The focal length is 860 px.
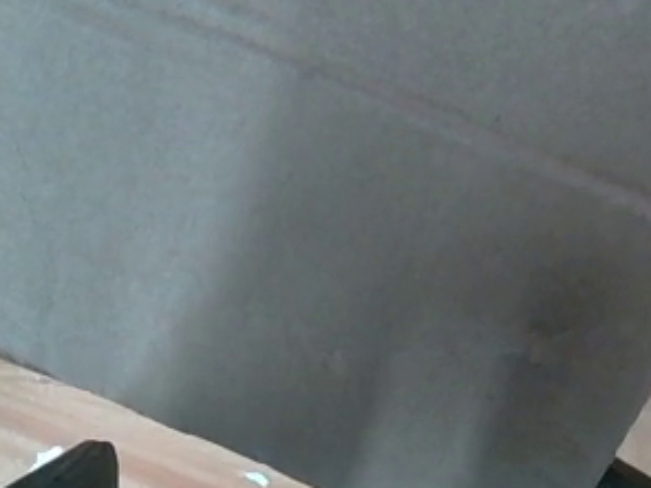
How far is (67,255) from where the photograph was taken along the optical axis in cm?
13.1

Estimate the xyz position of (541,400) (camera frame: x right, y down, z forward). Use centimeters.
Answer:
(3.0, 2.2, 11.8)

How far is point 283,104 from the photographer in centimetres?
11.6

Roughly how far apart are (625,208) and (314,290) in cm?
4.3

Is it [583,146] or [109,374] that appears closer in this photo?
[583,146]

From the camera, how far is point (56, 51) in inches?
4.84

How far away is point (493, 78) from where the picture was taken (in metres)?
0.11

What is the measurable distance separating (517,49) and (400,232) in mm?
27

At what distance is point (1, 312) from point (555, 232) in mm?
85

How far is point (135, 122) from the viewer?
122 millimetres

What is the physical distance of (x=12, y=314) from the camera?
136 mm

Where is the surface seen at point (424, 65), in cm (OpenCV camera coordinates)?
(1.3, -2.2, 11.1)

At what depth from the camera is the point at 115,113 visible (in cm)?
12.3

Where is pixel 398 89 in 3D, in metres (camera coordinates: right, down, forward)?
(0.009, -0.019, 0.112)

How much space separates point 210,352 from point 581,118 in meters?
0.06

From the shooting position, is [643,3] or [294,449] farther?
[294,449]

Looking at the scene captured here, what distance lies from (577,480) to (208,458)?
12.7cm

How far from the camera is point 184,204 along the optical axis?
0.405ft

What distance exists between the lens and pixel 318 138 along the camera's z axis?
11.6 cm

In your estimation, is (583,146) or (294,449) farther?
(294,449)

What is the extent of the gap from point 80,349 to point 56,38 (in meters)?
0.05
